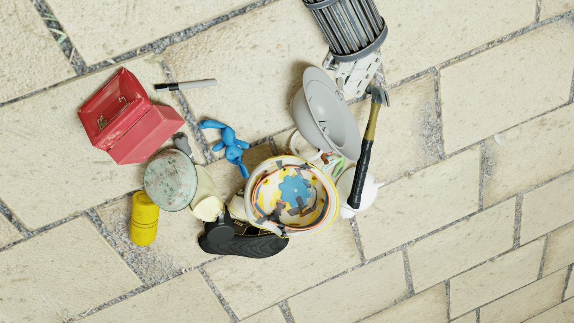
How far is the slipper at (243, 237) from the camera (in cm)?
121.9
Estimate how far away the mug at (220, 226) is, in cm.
113.6
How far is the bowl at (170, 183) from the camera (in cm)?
99.8
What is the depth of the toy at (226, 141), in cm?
104.1
